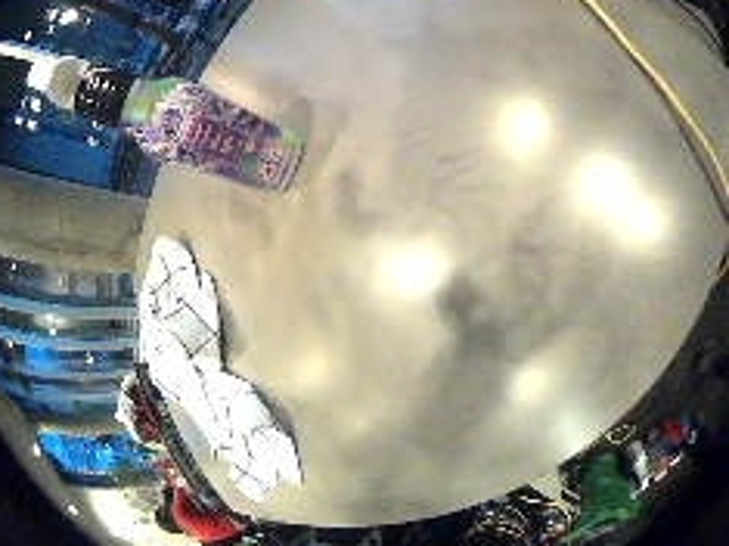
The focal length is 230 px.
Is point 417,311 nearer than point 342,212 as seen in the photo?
Yes

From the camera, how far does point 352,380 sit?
0.19m

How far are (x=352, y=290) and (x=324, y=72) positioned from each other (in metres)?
0.23

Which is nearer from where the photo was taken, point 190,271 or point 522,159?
point 522,159

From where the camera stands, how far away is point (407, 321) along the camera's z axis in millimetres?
165

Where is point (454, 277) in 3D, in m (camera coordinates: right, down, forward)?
(0.058, 0.005, 0.147)

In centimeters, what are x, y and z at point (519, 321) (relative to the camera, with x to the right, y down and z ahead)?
(9.3, 3.3, 12.7)

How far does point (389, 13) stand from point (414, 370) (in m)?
0.34

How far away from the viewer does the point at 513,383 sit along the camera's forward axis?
0.13m

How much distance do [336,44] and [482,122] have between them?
0.20 metres

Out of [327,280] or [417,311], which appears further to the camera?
[327,280]

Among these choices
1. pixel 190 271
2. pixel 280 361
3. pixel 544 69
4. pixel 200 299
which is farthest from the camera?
pixel 190 271

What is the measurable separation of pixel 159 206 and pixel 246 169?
0.59m

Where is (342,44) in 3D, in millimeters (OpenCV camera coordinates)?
(-25, -250, 178)

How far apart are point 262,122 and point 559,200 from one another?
222 millimetres

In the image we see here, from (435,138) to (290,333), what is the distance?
216 mm

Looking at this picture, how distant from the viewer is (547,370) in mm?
119

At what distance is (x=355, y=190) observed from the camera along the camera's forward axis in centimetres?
18.0

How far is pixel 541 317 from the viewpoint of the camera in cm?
12.0

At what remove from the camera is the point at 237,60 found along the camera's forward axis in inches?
11.77

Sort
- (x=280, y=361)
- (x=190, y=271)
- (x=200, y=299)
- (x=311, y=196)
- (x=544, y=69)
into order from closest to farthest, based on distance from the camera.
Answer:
1. (x=544, y=69)
2. (x=311, y=196)
3. (x=280, y=361)
4. (x=200, y=299)
5. (x=190, y=271)

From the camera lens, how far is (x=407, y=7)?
136 millimetres

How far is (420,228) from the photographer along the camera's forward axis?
0.510 feet
